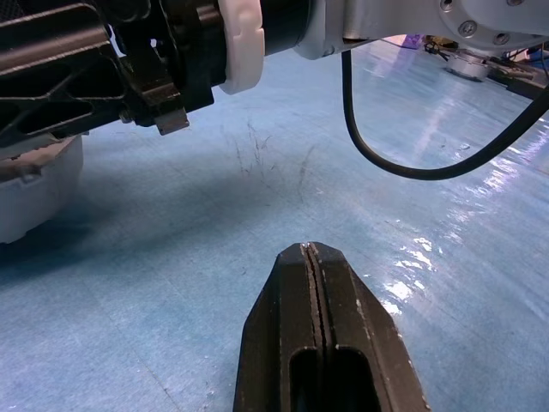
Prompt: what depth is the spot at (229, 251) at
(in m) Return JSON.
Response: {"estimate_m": 0.143}

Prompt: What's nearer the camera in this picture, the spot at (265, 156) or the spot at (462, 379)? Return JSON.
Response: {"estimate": "spot at (462, 379)"}

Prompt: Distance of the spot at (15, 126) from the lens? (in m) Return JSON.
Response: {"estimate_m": 0.079}

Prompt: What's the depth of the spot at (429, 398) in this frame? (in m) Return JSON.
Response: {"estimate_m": 0.112}

